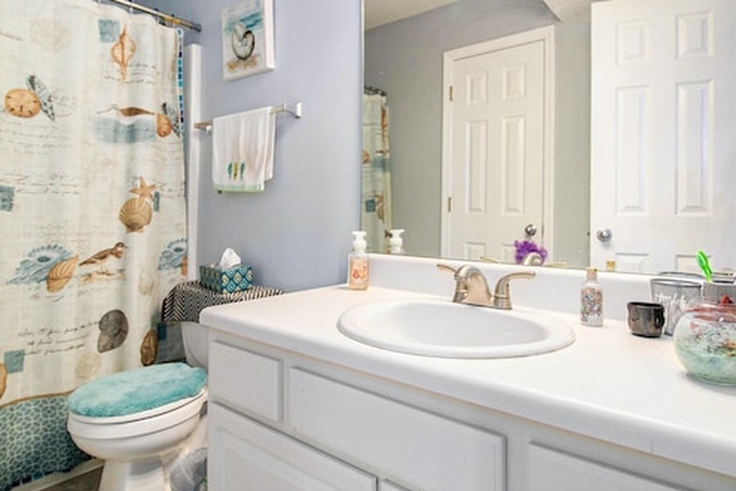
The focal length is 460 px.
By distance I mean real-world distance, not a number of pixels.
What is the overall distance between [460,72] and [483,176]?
12.1 inches

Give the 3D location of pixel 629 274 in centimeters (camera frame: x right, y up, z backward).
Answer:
(59, -6, -101)

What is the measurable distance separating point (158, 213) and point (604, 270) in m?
1.72

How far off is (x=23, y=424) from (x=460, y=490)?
1.72 meters

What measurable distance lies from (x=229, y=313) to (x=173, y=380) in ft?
2.04

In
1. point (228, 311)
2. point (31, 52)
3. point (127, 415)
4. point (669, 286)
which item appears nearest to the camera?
point (669, 286)

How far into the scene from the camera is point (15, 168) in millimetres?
1640

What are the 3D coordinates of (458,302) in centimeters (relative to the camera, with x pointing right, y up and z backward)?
(23, -14, -114)

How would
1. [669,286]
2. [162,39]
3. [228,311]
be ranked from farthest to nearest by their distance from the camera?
[162,39] > [228,311] > [669,286]

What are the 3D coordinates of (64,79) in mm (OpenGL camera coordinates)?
(-1132, 622, -1733)

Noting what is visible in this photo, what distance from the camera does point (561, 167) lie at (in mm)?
1078

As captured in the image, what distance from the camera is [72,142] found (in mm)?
1749

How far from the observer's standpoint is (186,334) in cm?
192

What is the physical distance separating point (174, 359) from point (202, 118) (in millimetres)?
1090

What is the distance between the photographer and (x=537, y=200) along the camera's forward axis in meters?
1.13

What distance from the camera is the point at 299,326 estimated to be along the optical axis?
979 millimetres

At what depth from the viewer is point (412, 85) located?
137 cm

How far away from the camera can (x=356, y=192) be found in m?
1.51

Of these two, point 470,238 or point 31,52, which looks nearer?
point 470,238

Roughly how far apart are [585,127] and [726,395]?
2.12 ft

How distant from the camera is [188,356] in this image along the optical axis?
6.33ft

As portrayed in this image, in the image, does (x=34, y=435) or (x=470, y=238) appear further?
(x=34, y=435)
